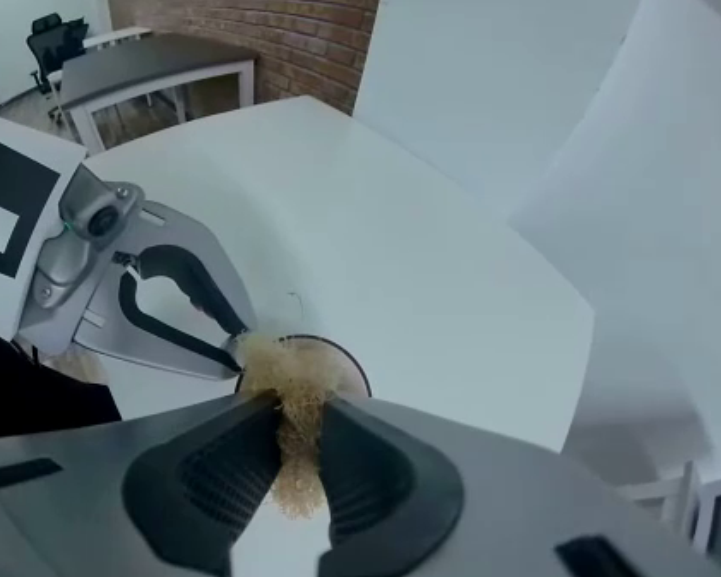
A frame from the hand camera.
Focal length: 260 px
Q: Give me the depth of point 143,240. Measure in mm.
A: 112 millimeters
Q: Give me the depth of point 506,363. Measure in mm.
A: 307 millimeters
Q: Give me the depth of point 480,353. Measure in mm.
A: 304 millimeters
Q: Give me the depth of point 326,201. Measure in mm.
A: 355 millimeters
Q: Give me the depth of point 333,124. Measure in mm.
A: 487 millimeters
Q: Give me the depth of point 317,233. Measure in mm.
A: 321 millimeters
